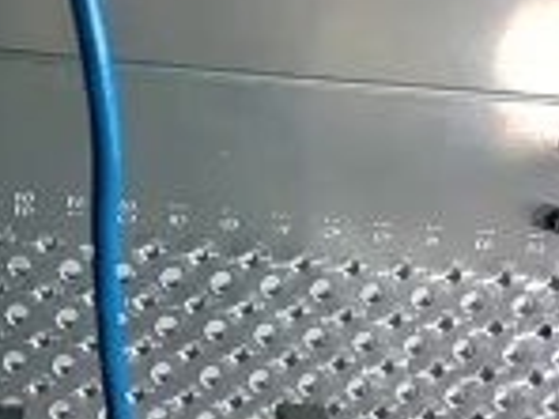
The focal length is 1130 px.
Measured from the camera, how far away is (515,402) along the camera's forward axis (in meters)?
0.476

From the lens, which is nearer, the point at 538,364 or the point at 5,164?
the point at 5,164

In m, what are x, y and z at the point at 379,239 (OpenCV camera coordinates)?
(0.039, 0.012, 0.454)

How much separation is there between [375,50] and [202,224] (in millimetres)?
91

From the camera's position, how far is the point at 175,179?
0.439 meters

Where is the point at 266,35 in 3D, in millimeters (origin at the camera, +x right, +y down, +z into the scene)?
(-5, -64, 432)

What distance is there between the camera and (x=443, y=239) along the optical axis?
458 mm

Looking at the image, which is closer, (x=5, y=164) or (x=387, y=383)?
(x=5, y=164)

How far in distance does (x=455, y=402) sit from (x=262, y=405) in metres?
0.079

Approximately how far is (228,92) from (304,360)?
0.112 meters

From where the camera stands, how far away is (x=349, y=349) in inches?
18.18

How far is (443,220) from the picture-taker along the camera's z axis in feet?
1.496

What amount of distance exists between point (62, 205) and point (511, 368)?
193 mm

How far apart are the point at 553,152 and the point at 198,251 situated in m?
0.140

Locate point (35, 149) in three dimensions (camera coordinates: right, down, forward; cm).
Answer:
(-9.2, -2.3, 43.0)

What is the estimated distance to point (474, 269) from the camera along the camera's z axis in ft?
1.514

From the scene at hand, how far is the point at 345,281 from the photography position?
1.495ft

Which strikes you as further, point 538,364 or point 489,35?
point 538,364

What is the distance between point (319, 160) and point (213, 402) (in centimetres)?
10.6

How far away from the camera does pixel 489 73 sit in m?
0.446

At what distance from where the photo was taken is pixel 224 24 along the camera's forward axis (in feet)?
1.409
